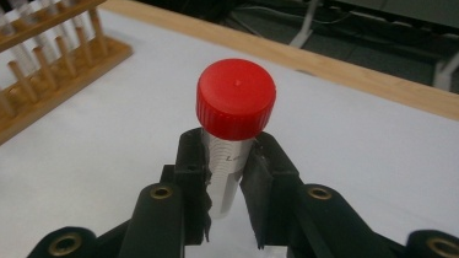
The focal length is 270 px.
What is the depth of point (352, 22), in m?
1.766
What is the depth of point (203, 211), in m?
0.080
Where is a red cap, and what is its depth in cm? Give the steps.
Location: (236, 86)
Edges: (236, 59), (236, 139)
Apparent span = 139 - 59 = 80 px
Actual span: about 2.1 cm
Distance = focal length * actual span / apparent span = 270 * 2.1 / 80 = 7.1 cm
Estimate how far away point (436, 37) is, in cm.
164.6
